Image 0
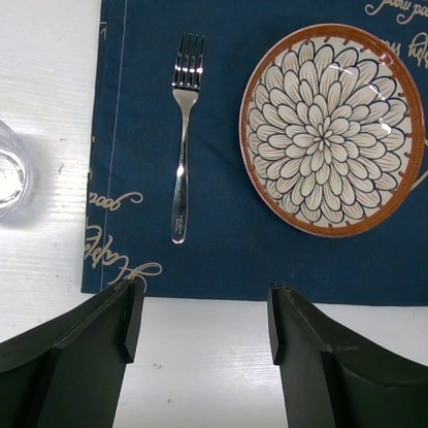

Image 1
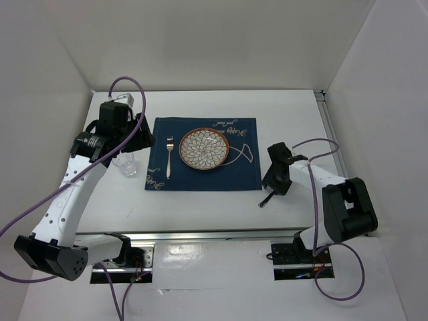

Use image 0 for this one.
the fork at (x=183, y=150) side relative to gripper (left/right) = left
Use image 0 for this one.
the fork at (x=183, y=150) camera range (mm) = 392
